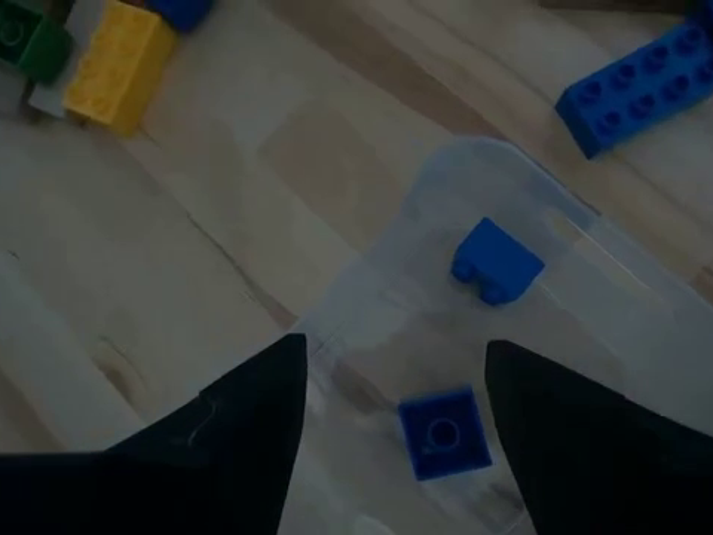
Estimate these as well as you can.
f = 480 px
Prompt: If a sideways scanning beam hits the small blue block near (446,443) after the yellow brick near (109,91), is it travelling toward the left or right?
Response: Right

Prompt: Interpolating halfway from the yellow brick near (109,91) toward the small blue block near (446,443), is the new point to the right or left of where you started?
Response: Right

